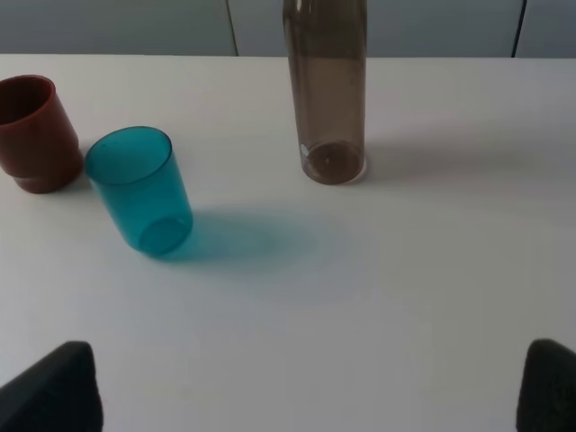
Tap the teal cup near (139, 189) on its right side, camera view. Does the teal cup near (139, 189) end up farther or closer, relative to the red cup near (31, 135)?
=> closer
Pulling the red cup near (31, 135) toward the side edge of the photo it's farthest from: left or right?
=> right
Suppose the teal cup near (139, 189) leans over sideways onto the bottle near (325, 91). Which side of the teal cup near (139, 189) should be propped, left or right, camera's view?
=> right
